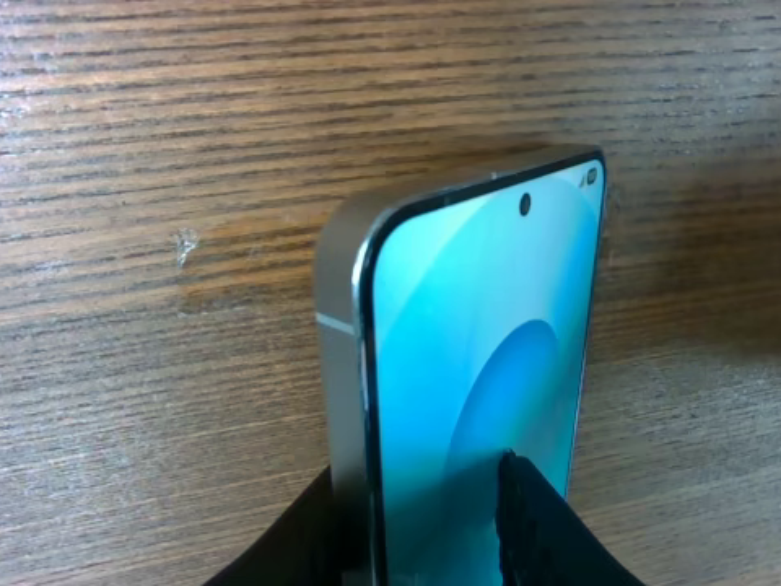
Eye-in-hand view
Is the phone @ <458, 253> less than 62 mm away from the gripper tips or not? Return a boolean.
True
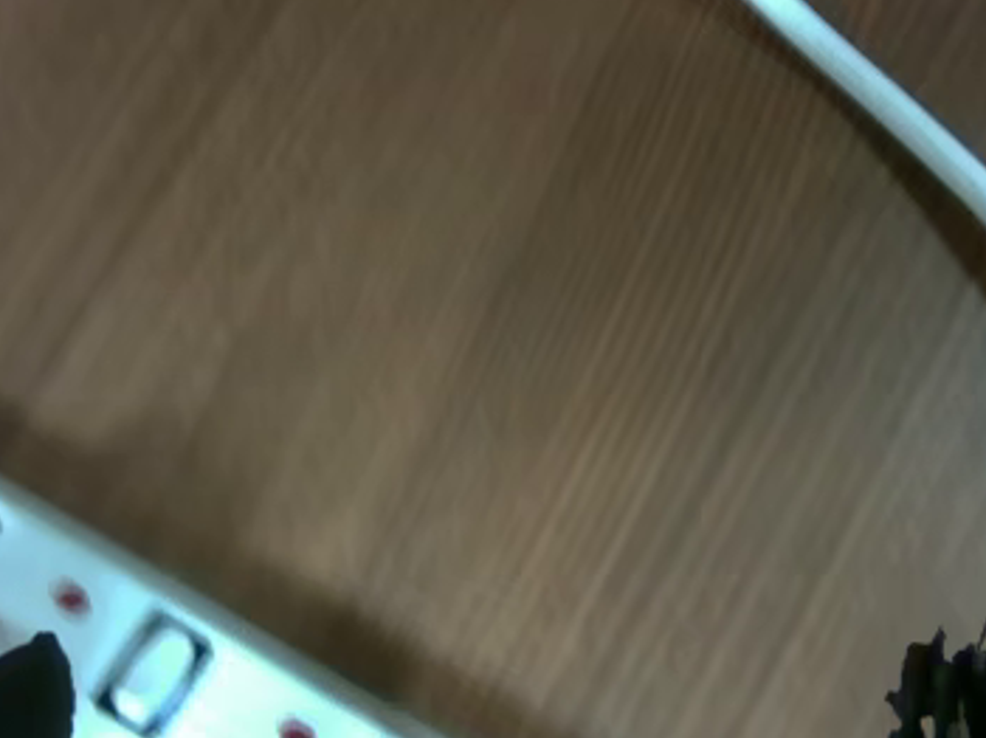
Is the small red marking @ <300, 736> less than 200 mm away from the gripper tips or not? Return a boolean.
True
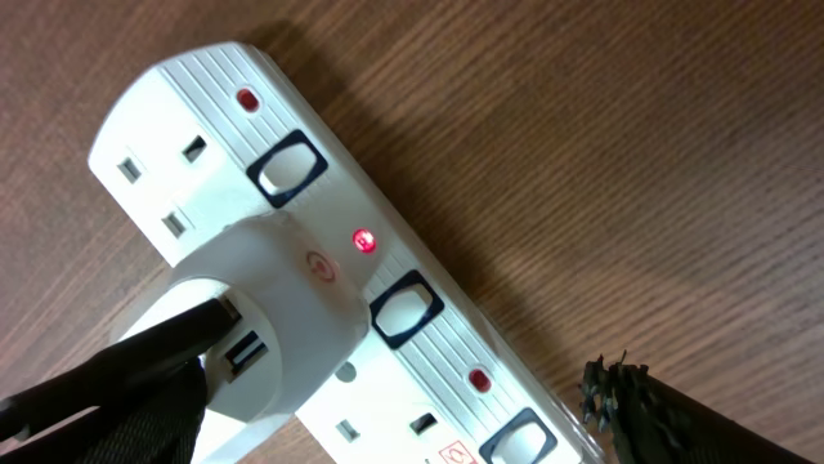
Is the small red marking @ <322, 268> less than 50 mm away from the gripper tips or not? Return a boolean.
True
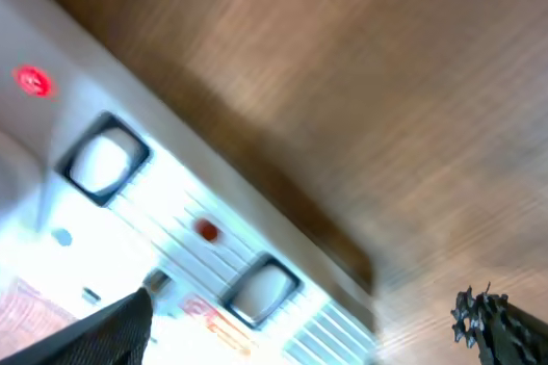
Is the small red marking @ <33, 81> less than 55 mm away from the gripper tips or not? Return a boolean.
False
